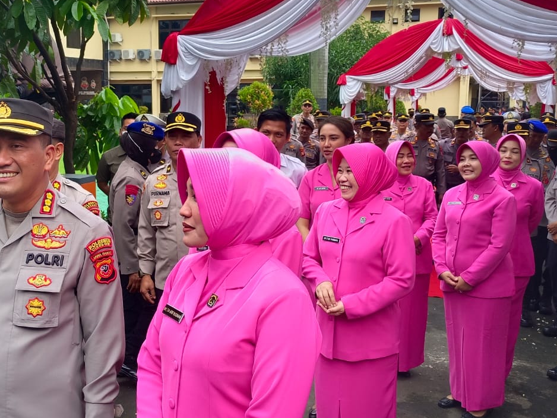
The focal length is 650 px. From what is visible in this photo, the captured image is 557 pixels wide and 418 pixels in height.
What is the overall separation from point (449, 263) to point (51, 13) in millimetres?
4394

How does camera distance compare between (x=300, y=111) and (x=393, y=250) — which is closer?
(x=393, y=250)

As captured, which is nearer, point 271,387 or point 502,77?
point 271,387

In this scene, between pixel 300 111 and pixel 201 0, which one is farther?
pixel 201 0

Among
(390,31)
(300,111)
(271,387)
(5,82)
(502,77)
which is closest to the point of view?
(271,387)

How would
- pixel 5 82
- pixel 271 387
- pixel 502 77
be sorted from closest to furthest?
pixel 271 387 < pixel 5 82 < pixel 502 77

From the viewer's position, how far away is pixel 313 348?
5.78 feet

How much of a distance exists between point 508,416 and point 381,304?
6.70ft

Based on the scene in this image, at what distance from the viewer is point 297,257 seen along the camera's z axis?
3.21 metres

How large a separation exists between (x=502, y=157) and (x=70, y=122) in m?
4.85

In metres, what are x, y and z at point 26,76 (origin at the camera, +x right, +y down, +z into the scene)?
(-3.02, -1.58, 7.44)

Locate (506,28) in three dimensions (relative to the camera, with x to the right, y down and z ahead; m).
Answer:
(1.84, -1.47, 5.44)

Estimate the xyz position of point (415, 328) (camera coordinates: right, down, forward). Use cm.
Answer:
(104, 91, 509)

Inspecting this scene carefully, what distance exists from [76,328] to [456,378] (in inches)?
119

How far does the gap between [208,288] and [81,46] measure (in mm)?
6320

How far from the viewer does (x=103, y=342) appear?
2.17 meters

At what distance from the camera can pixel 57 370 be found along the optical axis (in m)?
2.11

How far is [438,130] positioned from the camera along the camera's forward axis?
1398cm

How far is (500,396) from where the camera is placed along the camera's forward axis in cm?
447

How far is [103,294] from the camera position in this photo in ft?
7.17

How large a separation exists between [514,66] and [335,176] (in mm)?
11649

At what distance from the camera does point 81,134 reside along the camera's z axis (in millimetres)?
7958

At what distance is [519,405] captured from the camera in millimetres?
4731
